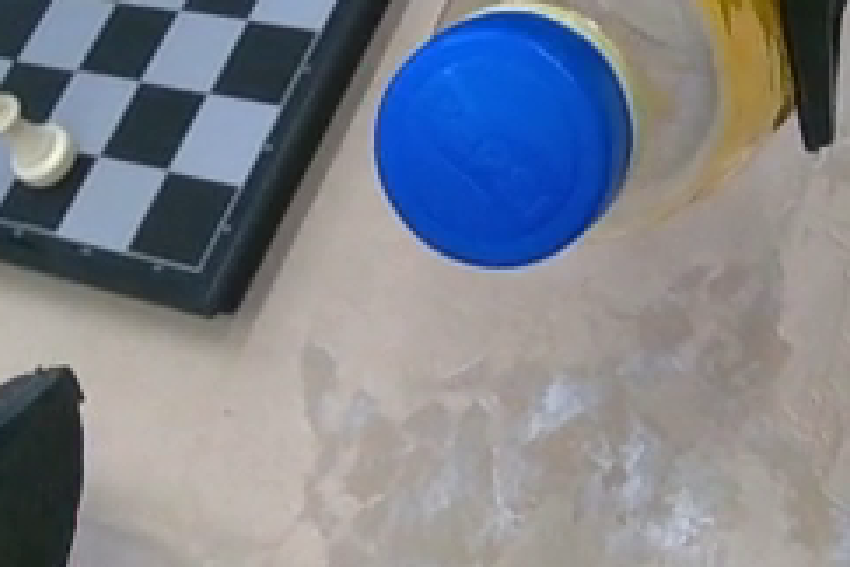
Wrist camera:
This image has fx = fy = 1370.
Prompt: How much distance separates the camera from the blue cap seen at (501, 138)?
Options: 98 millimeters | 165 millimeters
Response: 165 millimeters

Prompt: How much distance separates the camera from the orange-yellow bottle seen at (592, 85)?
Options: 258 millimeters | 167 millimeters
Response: 167 millimeters

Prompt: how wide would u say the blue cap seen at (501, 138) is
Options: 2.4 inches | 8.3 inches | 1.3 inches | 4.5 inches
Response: 1.3 inches

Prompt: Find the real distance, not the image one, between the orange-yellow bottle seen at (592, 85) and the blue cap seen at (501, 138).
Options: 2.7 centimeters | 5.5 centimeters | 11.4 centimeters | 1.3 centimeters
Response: 1.3 centimeters

